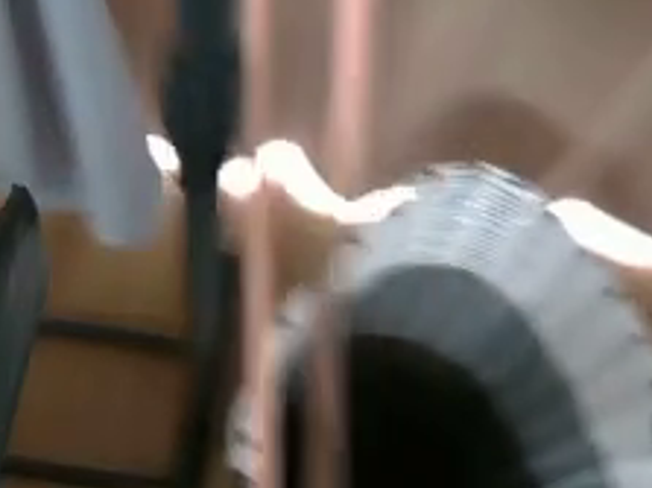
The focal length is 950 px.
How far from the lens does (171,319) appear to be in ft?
3.410

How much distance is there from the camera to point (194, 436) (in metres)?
0.994

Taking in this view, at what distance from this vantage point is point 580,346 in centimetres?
81.9

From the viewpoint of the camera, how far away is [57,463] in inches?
38.54

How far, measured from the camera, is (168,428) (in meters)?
1.003

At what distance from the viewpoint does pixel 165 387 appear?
3.324ft

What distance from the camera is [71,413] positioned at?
0.993m
